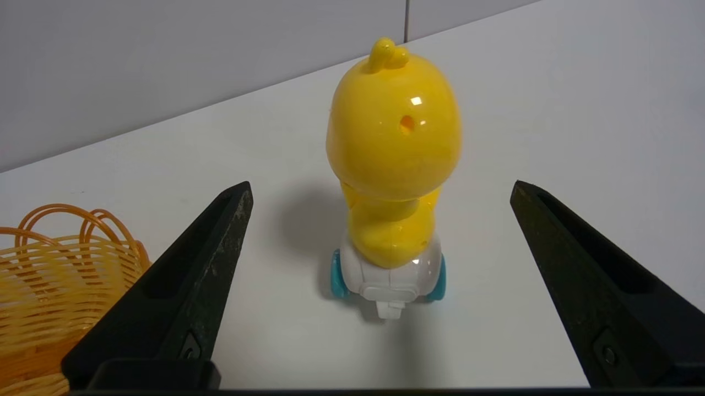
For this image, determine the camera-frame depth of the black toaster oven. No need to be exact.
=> not found
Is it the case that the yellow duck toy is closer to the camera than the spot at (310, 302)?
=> yes
